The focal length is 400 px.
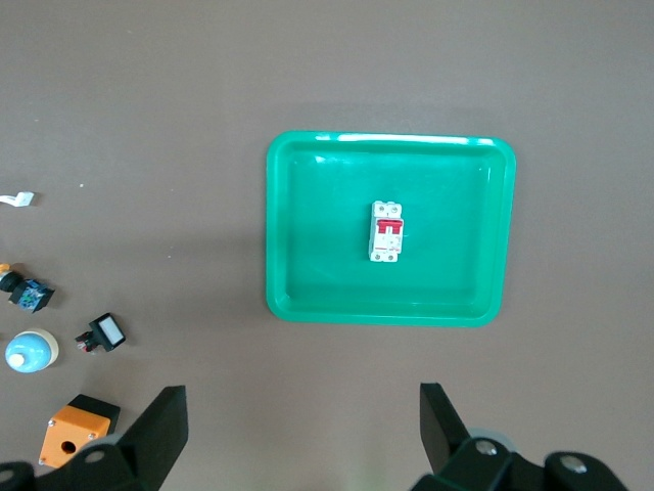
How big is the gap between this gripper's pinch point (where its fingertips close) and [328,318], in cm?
40.3

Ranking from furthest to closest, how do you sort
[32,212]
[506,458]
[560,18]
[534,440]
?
[534,440] → [32,212] → [560,18] → [506,458]

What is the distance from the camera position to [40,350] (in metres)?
0.576

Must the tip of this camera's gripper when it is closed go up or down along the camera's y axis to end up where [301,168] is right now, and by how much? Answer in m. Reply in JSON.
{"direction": "up", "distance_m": 0.170}

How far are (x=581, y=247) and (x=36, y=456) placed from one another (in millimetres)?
911

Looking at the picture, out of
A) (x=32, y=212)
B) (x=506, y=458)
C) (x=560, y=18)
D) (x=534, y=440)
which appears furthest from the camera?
(x=534, y=440)

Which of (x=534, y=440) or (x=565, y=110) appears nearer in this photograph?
(x=565, y=110)

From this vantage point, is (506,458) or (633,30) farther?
(633,30)

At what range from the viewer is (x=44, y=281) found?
58.7cm

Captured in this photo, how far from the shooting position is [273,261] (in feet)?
1.820

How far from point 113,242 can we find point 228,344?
0.224 metres

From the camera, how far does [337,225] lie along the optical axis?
1.857 feet

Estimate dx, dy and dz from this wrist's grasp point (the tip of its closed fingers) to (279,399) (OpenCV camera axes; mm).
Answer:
(-67, 177, 451)

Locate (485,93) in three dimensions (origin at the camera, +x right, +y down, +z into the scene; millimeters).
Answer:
(211, -207, 530)

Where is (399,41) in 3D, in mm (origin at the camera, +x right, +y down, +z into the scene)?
(92, -272, 521)

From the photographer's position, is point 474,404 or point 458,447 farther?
point 474,404

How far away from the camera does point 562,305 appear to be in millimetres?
581

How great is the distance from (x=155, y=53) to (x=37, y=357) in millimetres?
468

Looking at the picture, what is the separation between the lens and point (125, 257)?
579 mm

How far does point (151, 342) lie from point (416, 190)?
0.456 m

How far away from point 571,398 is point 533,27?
1.777 ft

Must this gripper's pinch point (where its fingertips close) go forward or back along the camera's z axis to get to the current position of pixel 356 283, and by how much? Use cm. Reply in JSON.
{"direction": "forward", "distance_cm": 41.7}

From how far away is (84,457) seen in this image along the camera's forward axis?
0.335 ft

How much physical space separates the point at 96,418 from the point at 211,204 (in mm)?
363

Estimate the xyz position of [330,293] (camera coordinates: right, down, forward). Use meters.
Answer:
(0.002, 0.068, 0.584)

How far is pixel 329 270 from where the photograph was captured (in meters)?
0.578

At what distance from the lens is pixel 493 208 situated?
1.790 ft
